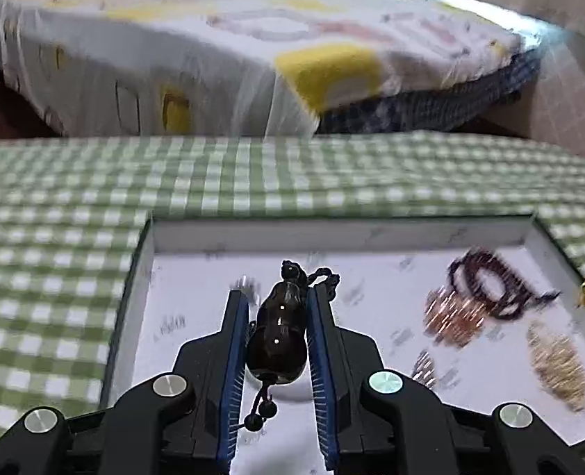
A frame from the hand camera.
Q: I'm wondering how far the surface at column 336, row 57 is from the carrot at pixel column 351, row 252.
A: This photo doesn't show any carrot.
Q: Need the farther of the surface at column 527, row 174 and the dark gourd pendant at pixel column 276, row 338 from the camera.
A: The surface at column 527, row 174
